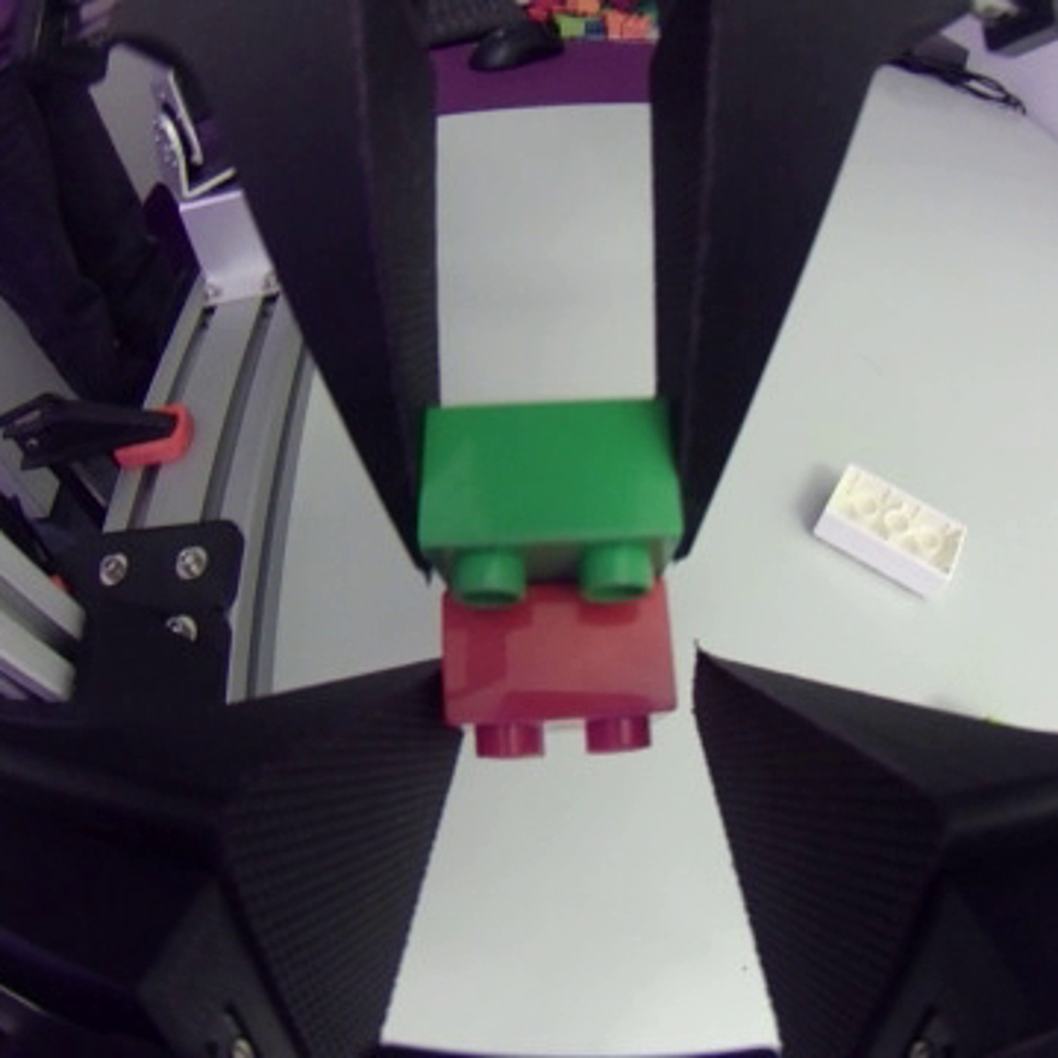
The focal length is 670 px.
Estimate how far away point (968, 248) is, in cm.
45.0
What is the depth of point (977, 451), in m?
0.323
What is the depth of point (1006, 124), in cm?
66.9
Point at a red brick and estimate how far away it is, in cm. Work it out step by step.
Pixel: (556, 674)
Opposite edges: (440, 674), (672, 661)
Apparent size = √((672 - 440)² + (674 - 661)²) = 232 px
Actual size ≈ 3.1 cm
Distance = focal length · actual size / apparent size = 670 · 3.1 / 232 = 9.0 cm
